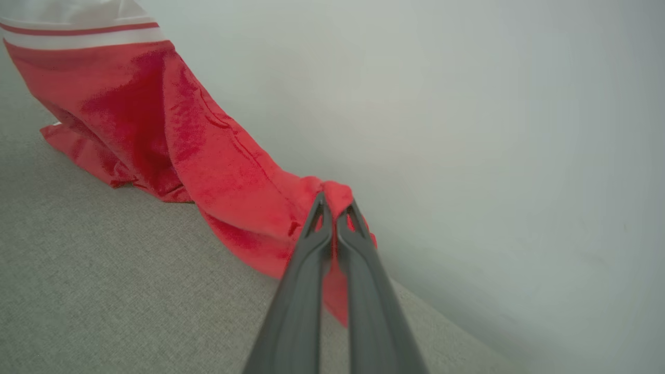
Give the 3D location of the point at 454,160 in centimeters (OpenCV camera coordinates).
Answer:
(15.2, -2.8, 30.8)

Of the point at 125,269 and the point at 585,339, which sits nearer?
the point at 125,269

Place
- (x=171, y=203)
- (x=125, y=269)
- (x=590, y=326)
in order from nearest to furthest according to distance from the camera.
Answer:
(x=125, y=269) → (x=171, y=203) → (x=590, y=326)

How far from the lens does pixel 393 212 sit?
0.398 m

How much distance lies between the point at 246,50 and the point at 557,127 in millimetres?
407

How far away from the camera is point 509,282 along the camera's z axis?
357mm

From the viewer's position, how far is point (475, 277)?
15.08 inches

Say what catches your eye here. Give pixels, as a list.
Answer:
- garment (155, 119)

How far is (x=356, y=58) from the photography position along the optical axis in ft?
1.003

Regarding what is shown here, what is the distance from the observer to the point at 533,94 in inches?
9.33

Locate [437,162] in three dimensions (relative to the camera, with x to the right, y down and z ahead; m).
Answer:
(0.135, -0.027, 0.321)

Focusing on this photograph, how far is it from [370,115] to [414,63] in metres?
0.082

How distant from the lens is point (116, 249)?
21.7cm

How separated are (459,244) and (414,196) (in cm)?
9.8

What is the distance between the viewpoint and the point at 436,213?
36.1 centimetres

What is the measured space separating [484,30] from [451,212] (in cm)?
21.7

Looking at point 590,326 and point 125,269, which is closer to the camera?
point 125,269

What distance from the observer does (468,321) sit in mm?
418
